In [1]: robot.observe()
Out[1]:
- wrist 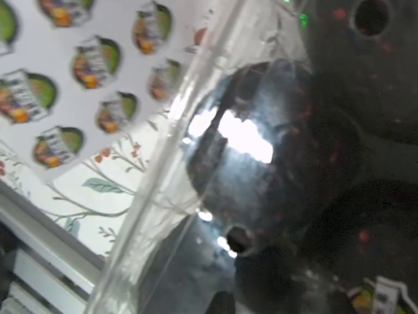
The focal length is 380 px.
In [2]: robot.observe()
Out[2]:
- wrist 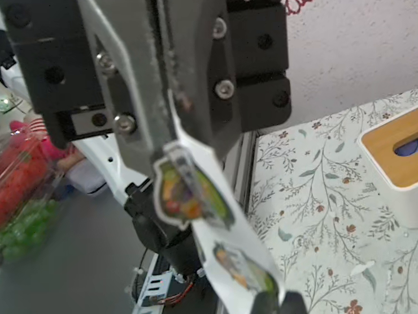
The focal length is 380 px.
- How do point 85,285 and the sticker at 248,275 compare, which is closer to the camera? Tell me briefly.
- It's the sticker at 248,275.
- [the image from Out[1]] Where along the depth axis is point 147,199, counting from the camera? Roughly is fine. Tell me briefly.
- Close to 235 mm.
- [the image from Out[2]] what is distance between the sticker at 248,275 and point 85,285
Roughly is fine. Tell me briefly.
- My estimate is 595 mm.
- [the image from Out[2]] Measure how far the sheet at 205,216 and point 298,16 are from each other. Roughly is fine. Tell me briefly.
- They're about 627 mm apart.
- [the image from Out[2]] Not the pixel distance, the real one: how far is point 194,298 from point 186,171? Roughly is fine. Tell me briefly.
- It's about 444 mm.
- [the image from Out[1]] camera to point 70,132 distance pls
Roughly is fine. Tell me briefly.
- 144 mm or so.
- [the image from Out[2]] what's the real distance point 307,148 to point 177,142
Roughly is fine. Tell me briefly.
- About 569 mm apart.
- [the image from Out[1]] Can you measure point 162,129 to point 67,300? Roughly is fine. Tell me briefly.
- Just about 149 mm.
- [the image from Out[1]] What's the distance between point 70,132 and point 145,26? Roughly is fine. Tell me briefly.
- 43 mm or so.
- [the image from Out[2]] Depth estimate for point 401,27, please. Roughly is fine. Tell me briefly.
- Roughly 619 mm from the viewpoint.
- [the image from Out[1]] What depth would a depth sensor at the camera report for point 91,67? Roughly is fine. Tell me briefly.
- It's about 132 mm away.
